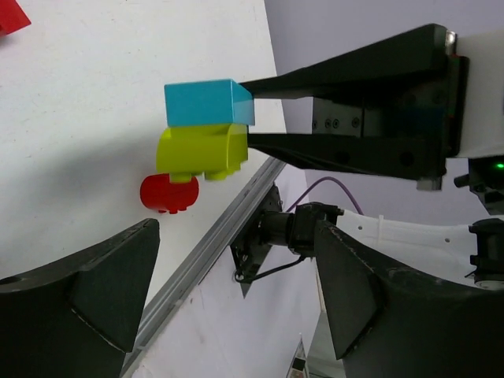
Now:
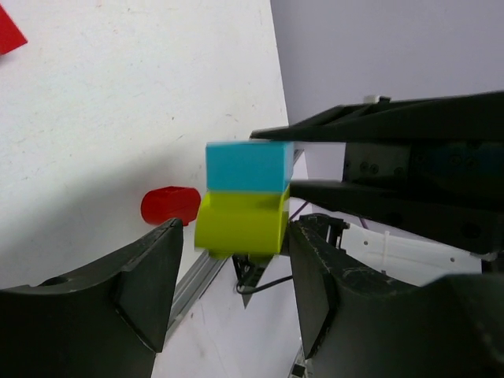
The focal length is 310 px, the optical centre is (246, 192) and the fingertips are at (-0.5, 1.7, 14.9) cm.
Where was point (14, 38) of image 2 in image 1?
[18, 18]
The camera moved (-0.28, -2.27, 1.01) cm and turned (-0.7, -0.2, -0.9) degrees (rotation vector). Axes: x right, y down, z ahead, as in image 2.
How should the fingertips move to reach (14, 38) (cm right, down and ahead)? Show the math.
In image 1: (18, 18)
Lens distortion: small
Corrected for the turn = (18, 18) rotated by (0.7, 0.2, 0.9) degrees = (21, 10)
Parallax in y = 10 − 38 = -28 px
Pixels from centre = 10 − 192 = -182 px
Depth = (focal length × move down − pixels from centre × move ahead) / parallax = (310 × (-2.27) − (-182) × 1.01) / (-28) = (-703.7 − (-183.82)) / (-28) = -519.88 / (-28) = 18.6 cm
Right of the camera ≈ -14.1 cm
Down from the camera ≈ -9.3 cm
Offset = (right, down, depth) − fingertips = (-14.1, -9.3, 18.6) − (-0.5, 1.7, 14.9) = (-13.6, -11.0, 3.7) cm
Between the fingers? no
